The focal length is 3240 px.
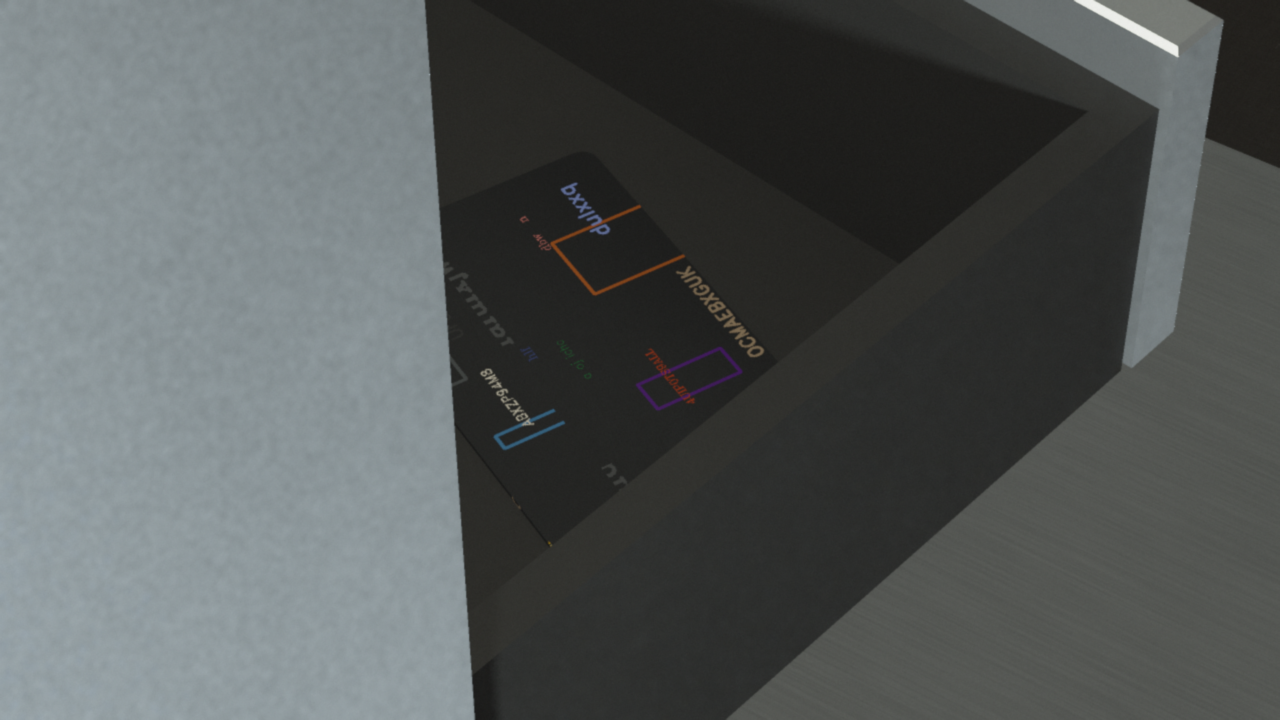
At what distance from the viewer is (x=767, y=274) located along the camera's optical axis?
57.0 cm

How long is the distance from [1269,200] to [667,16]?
318mm

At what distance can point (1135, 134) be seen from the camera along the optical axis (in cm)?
51.2

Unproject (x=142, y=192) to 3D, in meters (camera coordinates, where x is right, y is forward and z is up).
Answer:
(-0.046, 0.301, 0.016)

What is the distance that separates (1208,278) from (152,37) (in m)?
0.575

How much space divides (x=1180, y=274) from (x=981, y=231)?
68mm

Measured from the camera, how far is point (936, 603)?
76.0cm

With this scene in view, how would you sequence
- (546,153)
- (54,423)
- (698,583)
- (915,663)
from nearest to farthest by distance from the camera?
(54,423) < (698,583) < (546,153) < (915,663)

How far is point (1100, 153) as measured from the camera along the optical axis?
0.507 metres

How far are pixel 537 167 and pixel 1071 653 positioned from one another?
0.223 m

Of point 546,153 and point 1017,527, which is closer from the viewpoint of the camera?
point 546,153

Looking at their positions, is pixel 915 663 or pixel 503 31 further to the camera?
pixel 915 663

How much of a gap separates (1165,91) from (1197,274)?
330 mm

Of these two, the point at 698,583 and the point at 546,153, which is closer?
the point at 698,583

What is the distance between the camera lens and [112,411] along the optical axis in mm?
315

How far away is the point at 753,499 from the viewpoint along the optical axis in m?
0.474

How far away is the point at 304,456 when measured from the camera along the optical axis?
344 millimetres

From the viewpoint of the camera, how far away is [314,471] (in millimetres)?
347

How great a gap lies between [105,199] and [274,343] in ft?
0.120

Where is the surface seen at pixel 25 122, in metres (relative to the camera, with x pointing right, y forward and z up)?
(-0.054, 0.284, 0.021)

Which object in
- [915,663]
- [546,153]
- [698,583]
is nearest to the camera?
[698,583]

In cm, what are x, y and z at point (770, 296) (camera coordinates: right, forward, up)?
(2.3, 56.7, 1.1)

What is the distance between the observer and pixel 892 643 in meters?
0.751
